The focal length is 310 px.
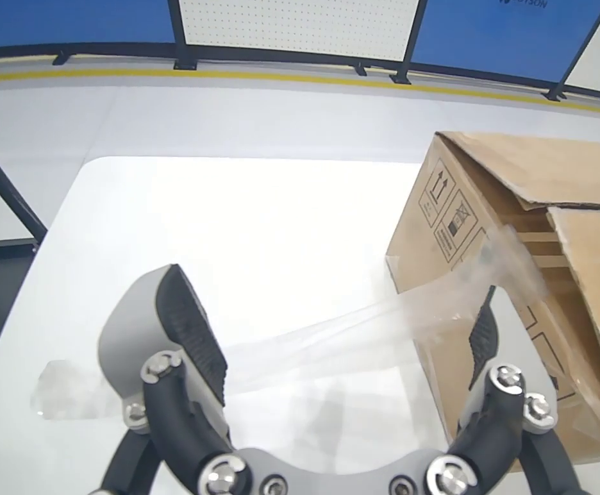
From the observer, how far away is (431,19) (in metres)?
2.009

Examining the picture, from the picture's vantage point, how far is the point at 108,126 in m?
1.611

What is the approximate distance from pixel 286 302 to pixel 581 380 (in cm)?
24.7

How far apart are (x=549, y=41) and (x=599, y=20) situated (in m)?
0.407

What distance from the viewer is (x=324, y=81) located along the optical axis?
7.022 ft

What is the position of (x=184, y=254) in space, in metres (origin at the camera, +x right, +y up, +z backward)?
(-0.127, -0.008, -0.354)

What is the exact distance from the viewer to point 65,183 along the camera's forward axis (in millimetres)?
1326

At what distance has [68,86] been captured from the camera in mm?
1843

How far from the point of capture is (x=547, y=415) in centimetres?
6.8

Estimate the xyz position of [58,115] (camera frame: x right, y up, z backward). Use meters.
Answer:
(-1.197, 0.648, -1.651)

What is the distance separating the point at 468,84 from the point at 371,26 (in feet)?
3.018

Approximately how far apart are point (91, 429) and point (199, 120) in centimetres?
171.2

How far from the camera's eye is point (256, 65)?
218.6 centimetres

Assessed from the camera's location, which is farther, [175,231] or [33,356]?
[175,231]

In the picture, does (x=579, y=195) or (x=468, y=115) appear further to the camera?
(x=468, y=115)

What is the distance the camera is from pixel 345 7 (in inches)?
76.84

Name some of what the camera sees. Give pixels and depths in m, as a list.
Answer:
- box [595,269]: 0.134 m

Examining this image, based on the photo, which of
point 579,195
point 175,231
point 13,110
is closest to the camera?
point 579,195
